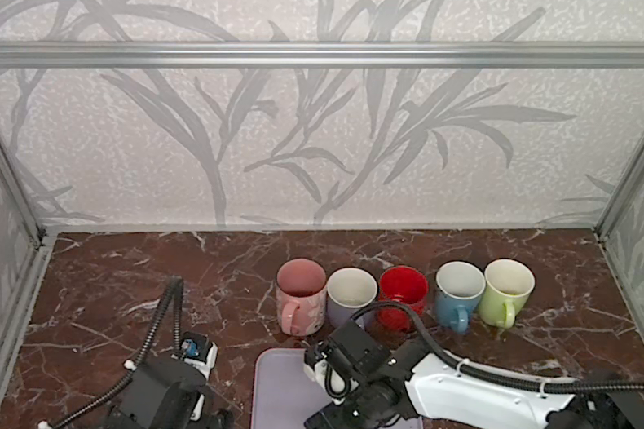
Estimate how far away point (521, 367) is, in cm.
103.5
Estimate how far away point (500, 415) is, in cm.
57.1
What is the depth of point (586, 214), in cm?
126.4
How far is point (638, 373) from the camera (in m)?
1.026
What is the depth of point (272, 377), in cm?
103.1
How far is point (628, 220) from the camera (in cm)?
122.5
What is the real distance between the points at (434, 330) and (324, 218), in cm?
34.7
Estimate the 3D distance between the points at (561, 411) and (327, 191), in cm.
78.6
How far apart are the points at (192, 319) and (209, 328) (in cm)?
3.8
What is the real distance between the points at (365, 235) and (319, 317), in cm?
27.4
